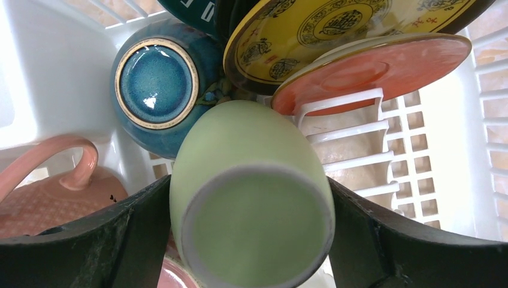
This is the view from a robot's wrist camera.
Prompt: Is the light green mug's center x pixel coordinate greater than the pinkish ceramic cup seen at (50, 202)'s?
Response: yes

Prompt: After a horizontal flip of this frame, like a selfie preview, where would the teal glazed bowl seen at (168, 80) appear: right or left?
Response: right

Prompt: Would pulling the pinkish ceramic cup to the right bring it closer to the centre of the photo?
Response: yes

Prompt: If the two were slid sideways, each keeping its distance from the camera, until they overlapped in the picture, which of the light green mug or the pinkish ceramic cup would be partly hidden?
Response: the pinkish ceramic cup

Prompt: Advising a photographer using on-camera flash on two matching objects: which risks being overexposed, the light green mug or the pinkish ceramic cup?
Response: the light green mug

